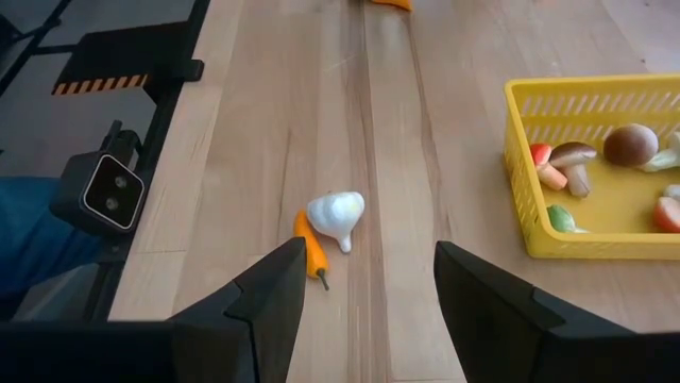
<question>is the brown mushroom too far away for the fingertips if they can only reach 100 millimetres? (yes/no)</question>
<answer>yes</answer>
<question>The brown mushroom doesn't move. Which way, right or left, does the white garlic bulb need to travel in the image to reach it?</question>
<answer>right</answer>
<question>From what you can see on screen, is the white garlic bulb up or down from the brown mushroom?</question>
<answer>down</answer>
